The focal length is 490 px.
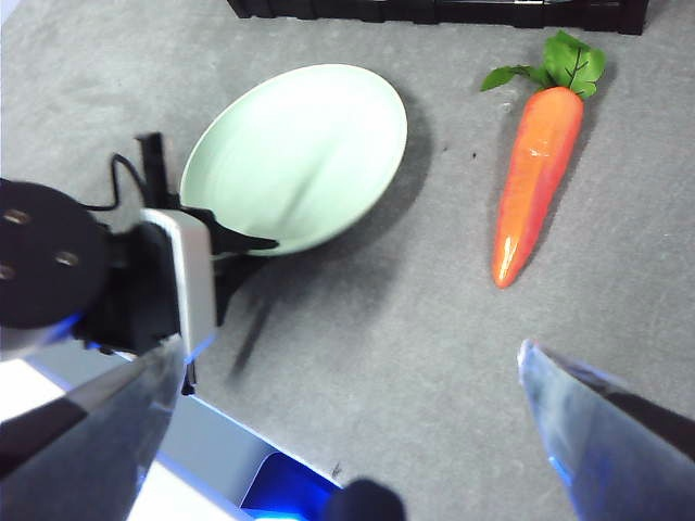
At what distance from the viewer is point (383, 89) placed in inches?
15.57

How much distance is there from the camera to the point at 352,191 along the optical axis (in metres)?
0.397

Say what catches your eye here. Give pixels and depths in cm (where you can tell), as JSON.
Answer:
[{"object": "plate", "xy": [305, 147], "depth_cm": 43.2}, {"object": "rack", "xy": [434, 10]}, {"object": "carrot", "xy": [534, 179], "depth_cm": 32.0}]

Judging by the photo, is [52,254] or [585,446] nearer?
[585,446]

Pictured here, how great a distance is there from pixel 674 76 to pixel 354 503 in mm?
359

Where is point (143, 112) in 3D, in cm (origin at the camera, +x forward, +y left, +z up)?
(53.0, 22.9, 15.8)

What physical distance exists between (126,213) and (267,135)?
0.535 feet

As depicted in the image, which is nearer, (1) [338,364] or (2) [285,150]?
(1) [338,364]

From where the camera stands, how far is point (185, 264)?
0.243 m

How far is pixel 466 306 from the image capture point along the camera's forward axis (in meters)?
0.333

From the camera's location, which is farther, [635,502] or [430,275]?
[430,275]

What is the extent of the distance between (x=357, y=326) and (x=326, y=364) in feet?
0.116

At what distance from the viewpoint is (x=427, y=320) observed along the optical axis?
339 millimetres

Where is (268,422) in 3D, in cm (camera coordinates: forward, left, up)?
(35.1, 6.2, -11.7)

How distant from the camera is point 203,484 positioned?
0.371 m

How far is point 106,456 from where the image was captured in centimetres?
9.5

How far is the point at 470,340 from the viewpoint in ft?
1.062
